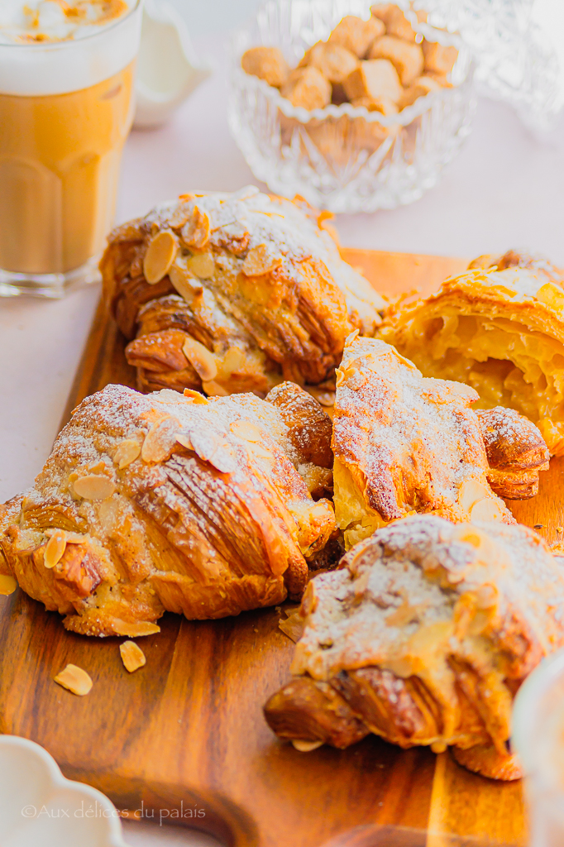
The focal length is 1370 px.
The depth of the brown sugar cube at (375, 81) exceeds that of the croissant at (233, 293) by 11 cm.
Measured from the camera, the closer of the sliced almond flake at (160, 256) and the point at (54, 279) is the sliced almond flake at (160, 256).
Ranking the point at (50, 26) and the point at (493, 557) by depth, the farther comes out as the point at (50, 26).
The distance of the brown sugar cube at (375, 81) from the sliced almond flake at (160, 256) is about 17 cm.
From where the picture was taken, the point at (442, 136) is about 68 cm away.
